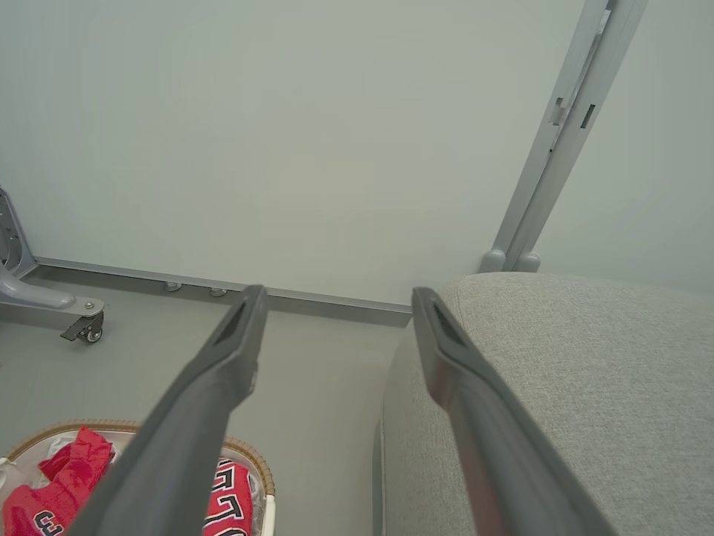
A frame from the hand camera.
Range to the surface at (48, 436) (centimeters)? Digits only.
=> 37.2
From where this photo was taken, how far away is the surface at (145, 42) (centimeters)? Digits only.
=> 51.1
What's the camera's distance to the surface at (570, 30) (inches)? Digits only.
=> 20.4
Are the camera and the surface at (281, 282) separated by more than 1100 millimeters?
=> No
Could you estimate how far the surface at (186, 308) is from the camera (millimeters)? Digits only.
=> 778
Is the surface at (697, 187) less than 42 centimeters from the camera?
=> No
